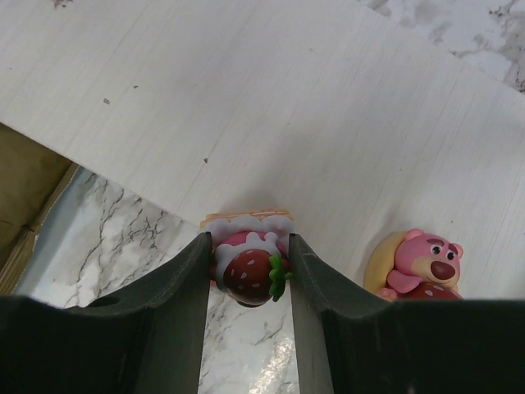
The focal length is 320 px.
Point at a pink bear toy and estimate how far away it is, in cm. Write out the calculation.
Position in the image: (425, 272)
Endpoints: (394, 263), (459, 267)
Apparent size = √((459 - 394)² + (267 - 263)²) = 65 px
Actual size ≈ 3.5 cm
Depth = focal length × actual size / apparent size = 320 × 3.5 / 65 = 17.2 cm
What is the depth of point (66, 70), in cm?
20.6
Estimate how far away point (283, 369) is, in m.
0.257
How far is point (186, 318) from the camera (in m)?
0.090
